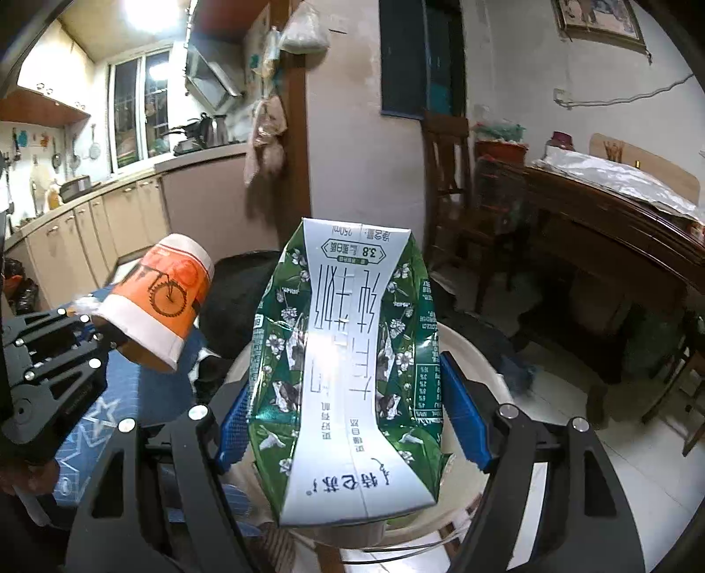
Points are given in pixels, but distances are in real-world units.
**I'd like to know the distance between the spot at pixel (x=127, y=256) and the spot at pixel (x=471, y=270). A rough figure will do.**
About 297 centimetres

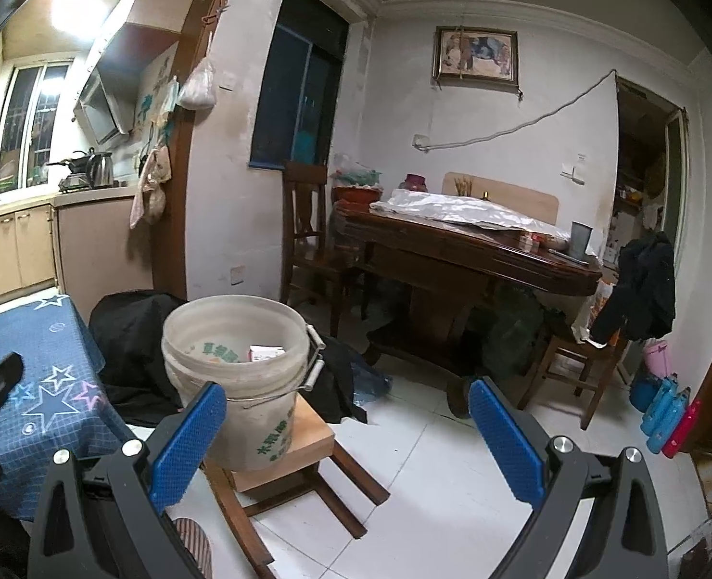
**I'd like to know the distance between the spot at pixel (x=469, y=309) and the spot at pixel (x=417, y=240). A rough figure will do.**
About 53 centimetres

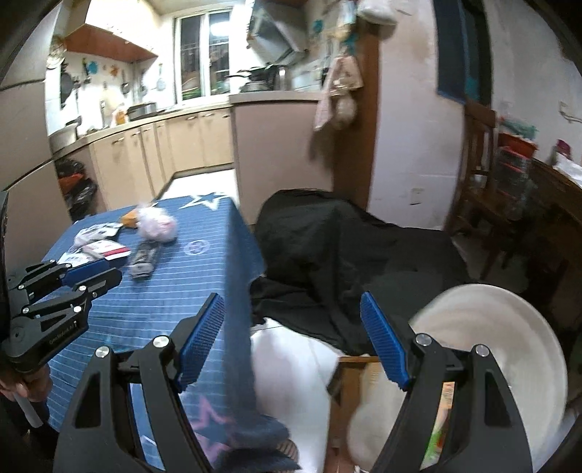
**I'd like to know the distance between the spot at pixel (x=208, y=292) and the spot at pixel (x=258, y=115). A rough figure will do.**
About 90 centimetres

